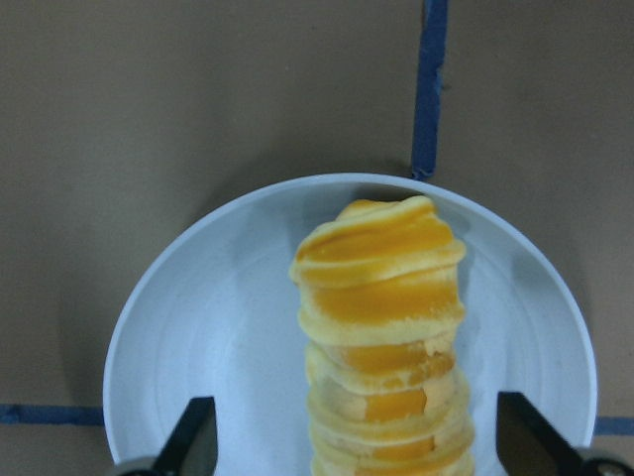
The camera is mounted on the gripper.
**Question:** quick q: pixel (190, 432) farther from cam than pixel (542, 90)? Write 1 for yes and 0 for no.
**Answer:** 0

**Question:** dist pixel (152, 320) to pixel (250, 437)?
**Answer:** approx. 2.9 inches

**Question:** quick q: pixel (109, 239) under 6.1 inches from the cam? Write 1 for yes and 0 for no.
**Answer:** 0

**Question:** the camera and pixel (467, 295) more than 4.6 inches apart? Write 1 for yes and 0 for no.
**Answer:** 1

